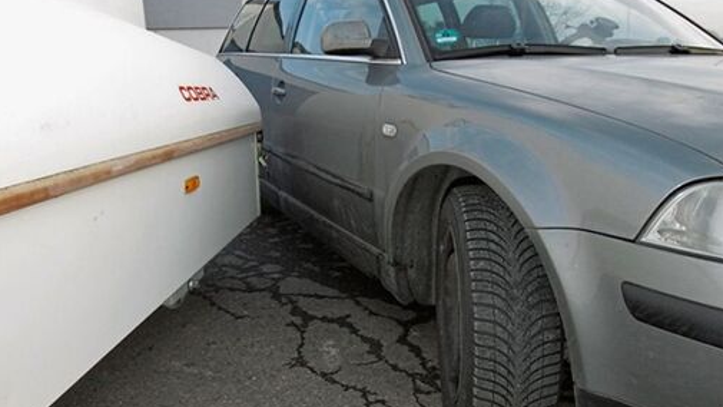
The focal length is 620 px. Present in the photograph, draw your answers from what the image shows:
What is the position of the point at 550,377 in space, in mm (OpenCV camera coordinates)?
(495, 458, 1674)

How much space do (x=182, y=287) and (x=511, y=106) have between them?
135 cm

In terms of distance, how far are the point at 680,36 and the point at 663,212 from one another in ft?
5.63

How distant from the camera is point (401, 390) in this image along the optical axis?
7.26 feet

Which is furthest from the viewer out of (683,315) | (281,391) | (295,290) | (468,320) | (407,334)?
(295,290)

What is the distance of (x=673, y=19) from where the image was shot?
2848mm

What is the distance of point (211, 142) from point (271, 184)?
1339mm

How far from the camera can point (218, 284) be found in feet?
10.5

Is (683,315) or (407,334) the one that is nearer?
(683,315)

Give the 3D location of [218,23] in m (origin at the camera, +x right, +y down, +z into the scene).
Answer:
(-3.51, -4.39, 14.85)

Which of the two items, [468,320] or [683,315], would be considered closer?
[683,315]

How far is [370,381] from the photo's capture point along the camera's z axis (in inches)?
89.0

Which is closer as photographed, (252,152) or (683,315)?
(683,315)

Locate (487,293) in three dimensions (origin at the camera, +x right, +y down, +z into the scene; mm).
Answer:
(339, 242, 1708)

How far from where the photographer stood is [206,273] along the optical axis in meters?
3.39

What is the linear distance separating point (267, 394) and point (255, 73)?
2.19 meters

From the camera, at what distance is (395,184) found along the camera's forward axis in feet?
7.07

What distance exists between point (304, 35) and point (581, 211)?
223 centimetres

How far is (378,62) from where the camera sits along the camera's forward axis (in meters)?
2.38

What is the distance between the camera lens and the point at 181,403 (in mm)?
2098

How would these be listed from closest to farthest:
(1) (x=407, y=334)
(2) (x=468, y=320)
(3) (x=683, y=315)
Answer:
(3) (x=683, y=315) → (2) (x=468, y=320) → (1) (x=407, y=334)

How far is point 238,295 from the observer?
305 cm

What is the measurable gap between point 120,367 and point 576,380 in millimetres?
1684
